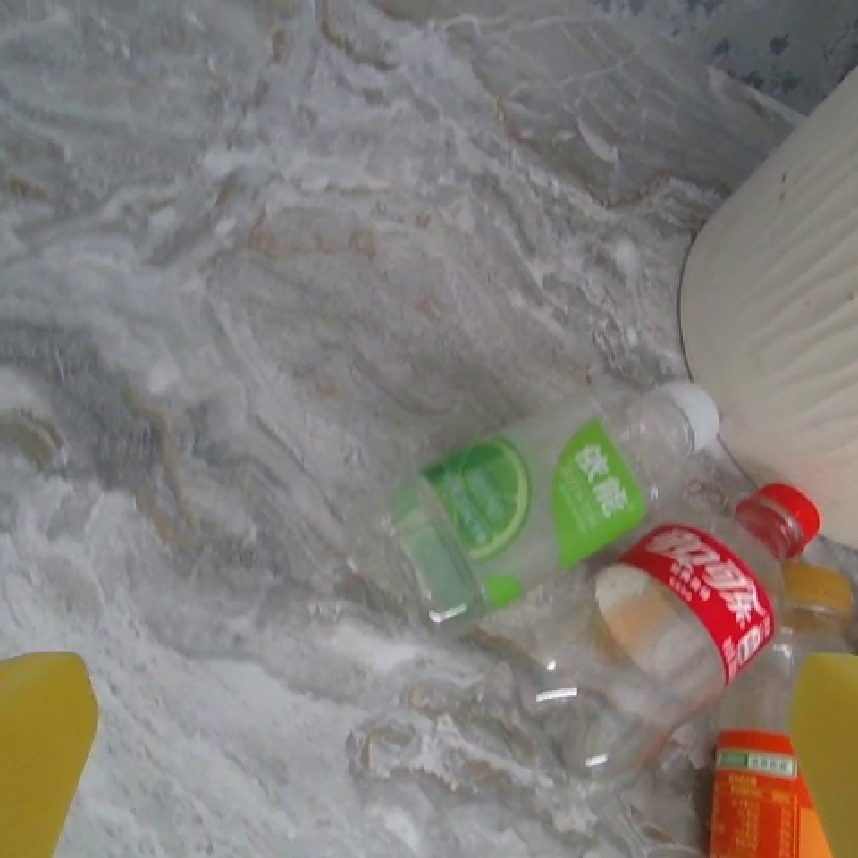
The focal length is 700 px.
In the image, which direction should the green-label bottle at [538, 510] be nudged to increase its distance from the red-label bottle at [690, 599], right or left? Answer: Left
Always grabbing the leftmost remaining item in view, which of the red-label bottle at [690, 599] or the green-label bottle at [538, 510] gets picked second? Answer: The red-label bottle
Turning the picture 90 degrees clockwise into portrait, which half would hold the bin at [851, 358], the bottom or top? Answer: Bottom
